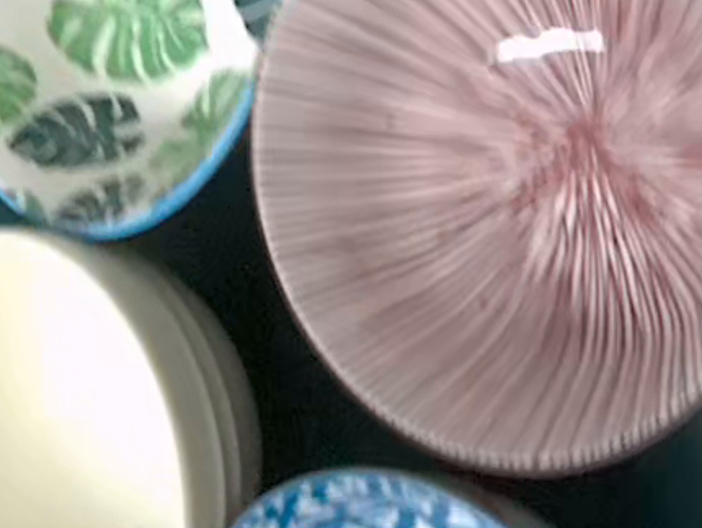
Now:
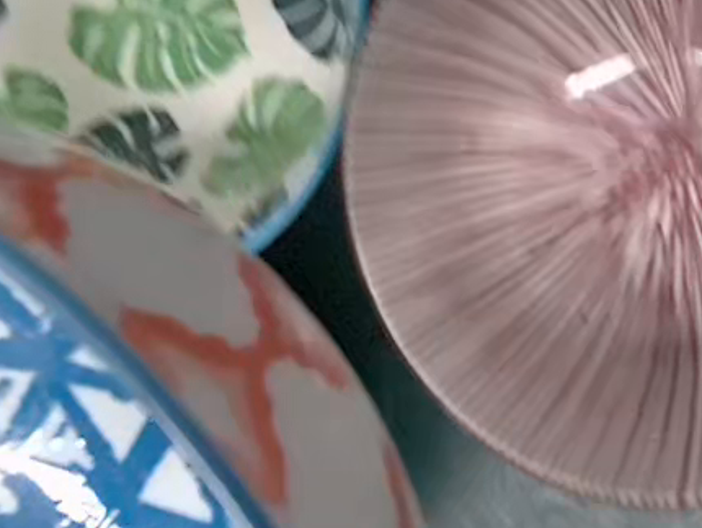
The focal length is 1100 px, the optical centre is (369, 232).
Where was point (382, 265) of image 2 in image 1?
[280, 225]
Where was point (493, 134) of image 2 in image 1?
[407, 119]
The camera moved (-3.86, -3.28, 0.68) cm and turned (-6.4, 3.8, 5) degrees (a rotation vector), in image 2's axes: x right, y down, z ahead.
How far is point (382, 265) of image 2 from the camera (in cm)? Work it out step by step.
In image 1: (280, 225)
Lens distortion: small
With the camera's turn undone = (280, 225) rotated by (6.4, -3.8, -5) degrees = (200, 112)
Shift in x = 200 − 382 = -182 px
Pixels from centre = 200 − 369 = -169 px
Depth = (focal length × move right − pixels from centre × move ahead) ÷ shift = (1100 × (-3.86) − (-169) × 0.68) ÷ (-182) = (-4246 − (-114.92)) ÷ (-182) = -4131.08 ÷ (-182) = 22.7 cm
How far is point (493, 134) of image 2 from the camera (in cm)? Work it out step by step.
In image 1: (407, 119)
Lens distortion: small, but non-square pixels can throw off triangulation
Depth ≈ 24.2 cm
